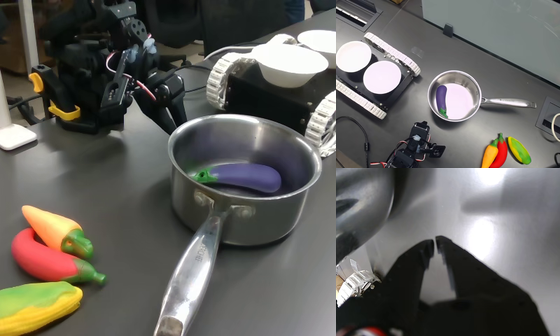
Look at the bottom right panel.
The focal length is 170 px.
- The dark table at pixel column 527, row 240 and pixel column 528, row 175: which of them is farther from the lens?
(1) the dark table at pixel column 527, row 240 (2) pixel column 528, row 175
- (1)
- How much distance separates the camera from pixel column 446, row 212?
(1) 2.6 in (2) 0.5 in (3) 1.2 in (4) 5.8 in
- (4)
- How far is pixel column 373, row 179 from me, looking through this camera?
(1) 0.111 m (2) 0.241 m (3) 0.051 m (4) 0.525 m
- (1)
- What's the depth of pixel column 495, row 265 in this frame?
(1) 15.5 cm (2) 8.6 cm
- (1)
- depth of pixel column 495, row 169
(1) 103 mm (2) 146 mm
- (1)
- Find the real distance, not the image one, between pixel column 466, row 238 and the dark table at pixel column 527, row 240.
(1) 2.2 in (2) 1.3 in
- (1)
